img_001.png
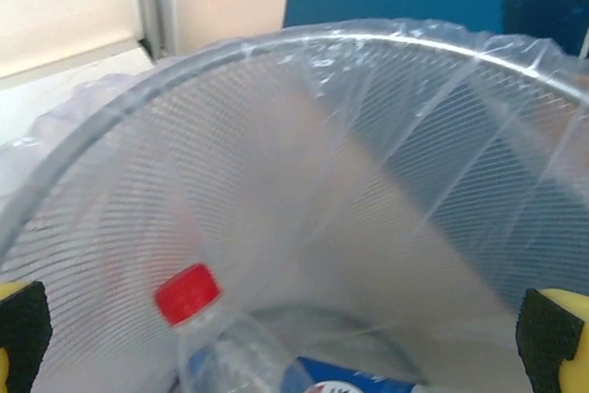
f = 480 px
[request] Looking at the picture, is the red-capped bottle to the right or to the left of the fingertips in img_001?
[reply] left
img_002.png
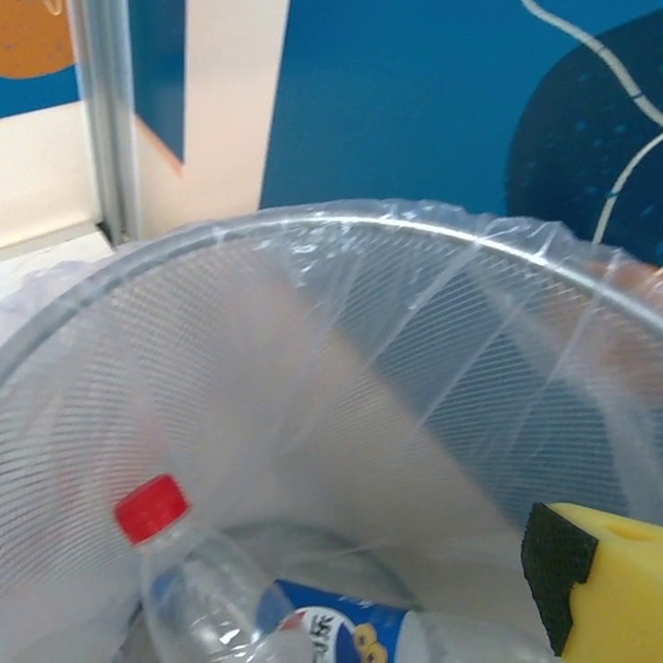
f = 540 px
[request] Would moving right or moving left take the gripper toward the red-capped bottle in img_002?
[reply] left
